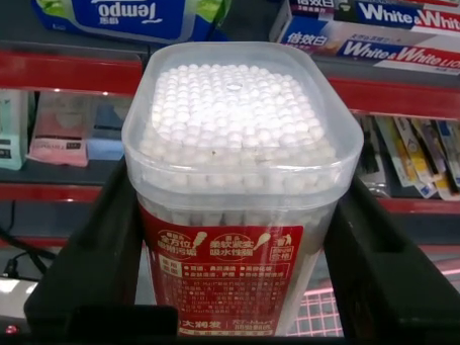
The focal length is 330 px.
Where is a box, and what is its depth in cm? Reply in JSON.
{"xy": [396, 34], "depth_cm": 32.6}
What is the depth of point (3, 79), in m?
0.333
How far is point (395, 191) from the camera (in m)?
0.778
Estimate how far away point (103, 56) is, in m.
0.326
